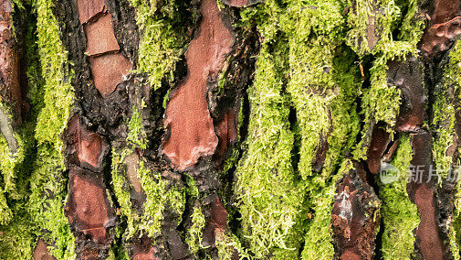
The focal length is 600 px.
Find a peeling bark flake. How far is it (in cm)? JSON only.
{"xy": [193, 91], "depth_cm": 38.5}
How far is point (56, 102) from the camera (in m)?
0.415
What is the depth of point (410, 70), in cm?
39.3
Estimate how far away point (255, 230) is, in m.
0.398
